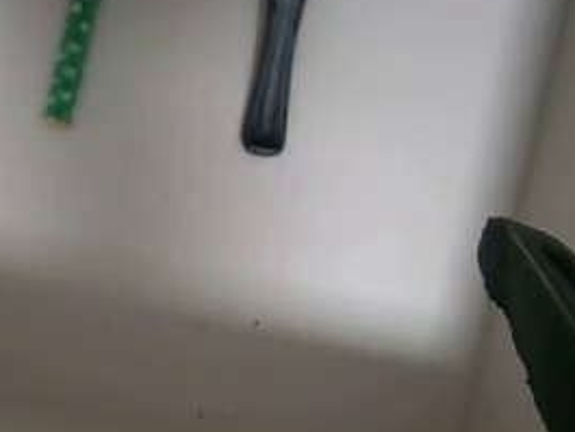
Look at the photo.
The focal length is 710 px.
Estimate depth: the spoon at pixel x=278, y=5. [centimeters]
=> 35.1 cm
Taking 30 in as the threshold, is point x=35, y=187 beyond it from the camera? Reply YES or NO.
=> NO
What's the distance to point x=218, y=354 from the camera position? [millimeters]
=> 368 mm
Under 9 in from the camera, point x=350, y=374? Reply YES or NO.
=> NO
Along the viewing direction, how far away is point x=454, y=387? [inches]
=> 15.6 in
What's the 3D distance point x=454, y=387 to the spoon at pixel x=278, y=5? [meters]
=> 0.220 m
